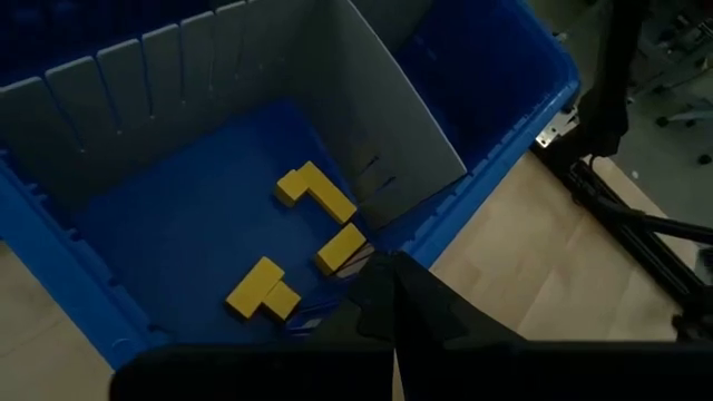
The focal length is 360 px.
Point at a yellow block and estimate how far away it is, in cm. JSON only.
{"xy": [251, 291], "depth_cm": 36.4}
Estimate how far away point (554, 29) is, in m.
2.62
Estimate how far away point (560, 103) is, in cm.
40.0
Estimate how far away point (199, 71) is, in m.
0.32
